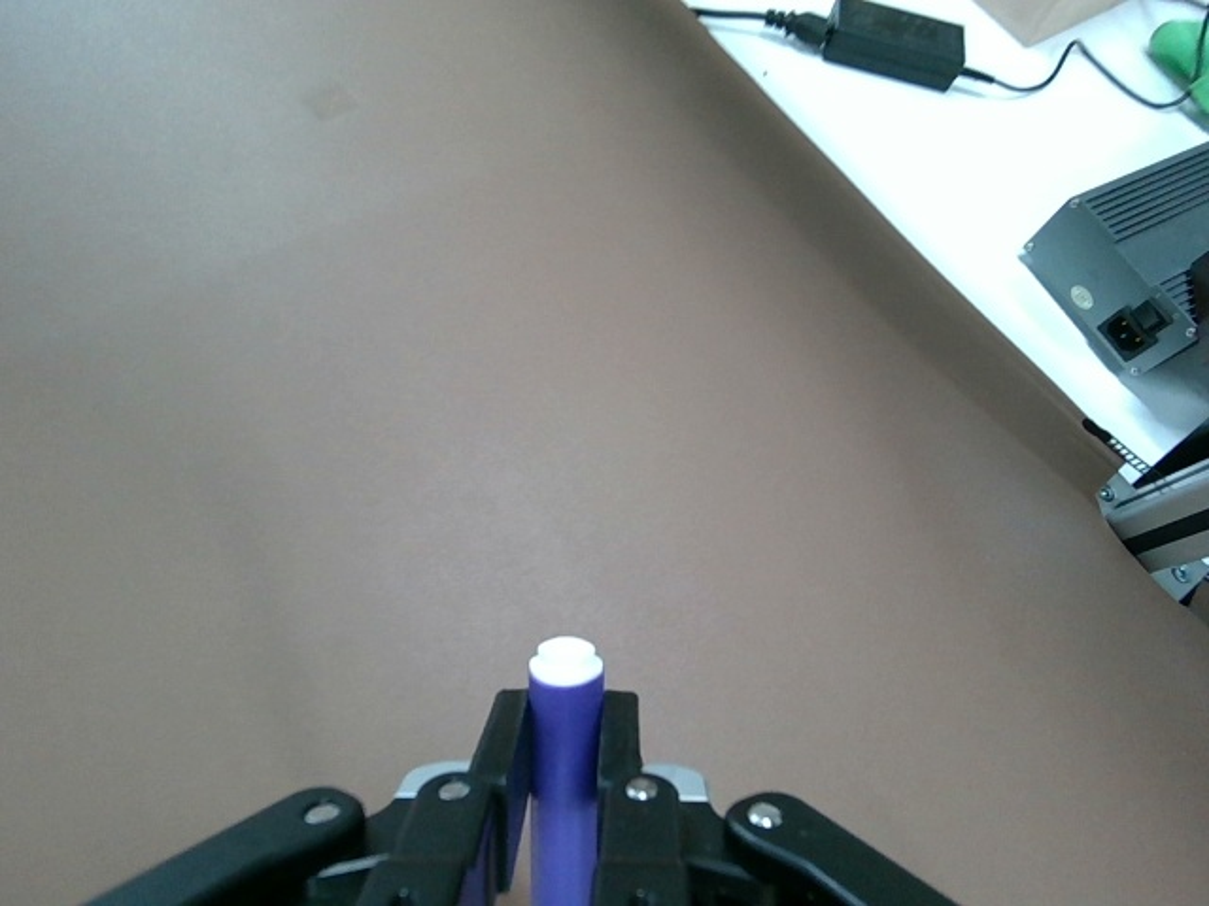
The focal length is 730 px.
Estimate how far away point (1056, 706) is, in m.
0.375
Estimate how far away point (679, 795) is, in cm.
11.9
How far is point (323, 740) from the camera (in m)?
0.326
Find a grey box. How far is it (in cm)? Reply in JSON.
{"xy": [1134, 284], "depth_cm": 45.3}
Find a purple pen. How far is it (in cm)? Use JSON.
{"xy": [561, 727], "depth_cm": 14.7}
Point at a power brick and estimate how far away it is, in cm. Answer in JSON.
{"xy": [905, 40], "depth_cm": 55.4}
